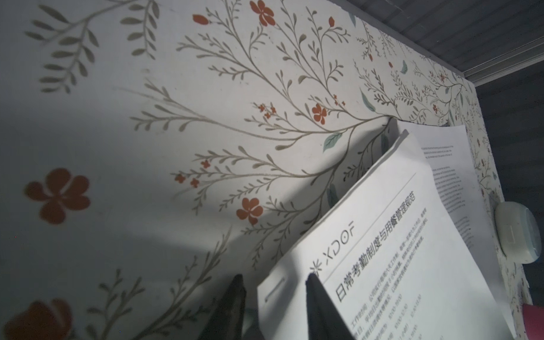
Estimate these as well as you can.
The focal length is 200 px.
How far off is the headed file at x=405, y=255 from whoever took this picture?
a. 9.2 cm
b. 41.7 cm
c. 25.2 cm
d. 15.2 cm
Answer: d. 15.2 cm
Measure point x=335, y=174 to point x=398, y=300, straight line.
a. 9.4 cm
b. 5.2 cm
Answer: a. 9.4 cm
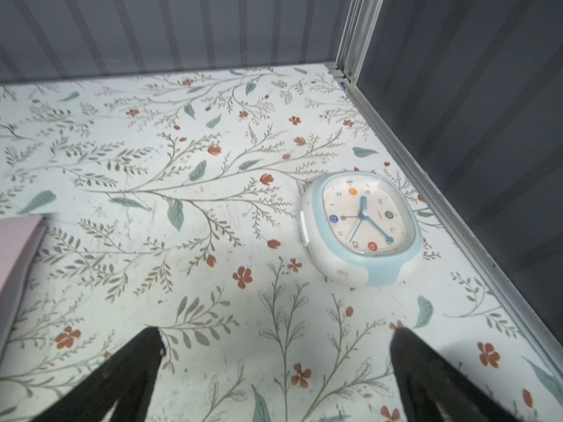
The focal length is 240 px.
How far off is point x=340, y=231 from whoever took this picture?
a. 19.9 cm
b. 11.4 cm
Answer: a. 19.9 cm
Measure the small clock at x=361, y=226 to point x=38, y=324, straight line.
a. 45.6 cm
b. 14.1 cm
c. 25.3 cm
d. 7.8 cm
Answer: c. 25.3 cm
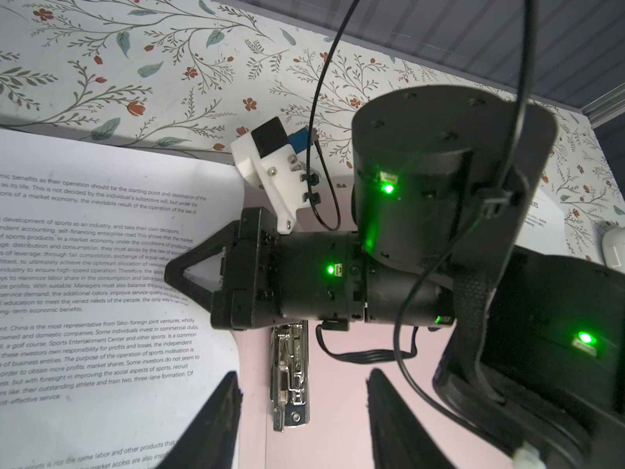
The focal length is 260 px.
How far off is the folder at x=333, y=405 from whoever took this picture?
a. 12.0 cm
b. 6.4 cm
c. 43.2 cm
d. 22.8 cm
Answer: d. 22.8 cm
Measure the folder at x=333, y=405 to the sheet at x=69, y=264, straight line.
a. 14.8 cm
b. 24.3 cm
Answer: b. 24.3 cm
